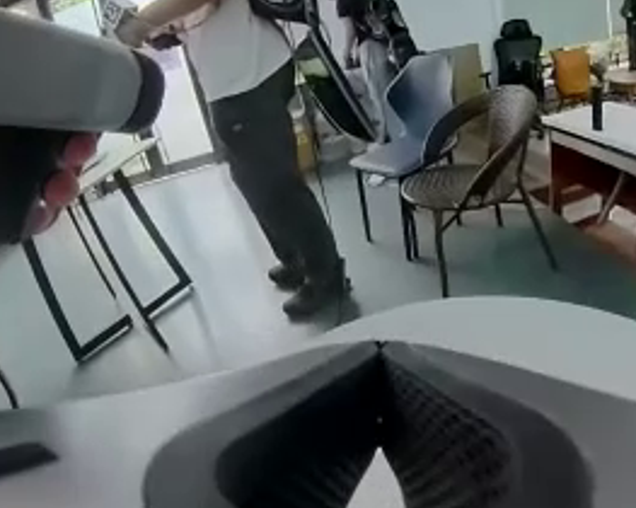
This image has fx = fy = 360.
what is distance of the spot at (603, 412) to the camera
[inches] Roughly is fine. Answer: The camera sees the spot at (603, 412) at a depth of 3 in.
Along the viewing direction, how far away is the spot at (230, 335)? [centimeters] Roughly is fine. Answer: From where the picture was taken, the spot at (230, 335) is about 166 cm away.
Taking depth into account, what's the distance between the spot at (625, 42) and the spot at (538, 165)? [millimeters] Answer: As the crow flies, the spot at (625, 42) to the spot at (538, 165) is 3203 mm.
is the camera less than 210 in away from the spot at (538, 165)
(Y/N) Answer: Y
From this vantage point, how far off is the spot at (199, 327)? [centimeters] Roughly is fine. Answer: Relative to the camera, the spot at (199, 327) sits at a depth of 176 cm.
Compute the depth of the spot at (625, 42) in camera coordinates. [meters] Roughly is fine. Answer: Seen from the camera, the spot at (625, 42) lies at a depth of 3.10 m.
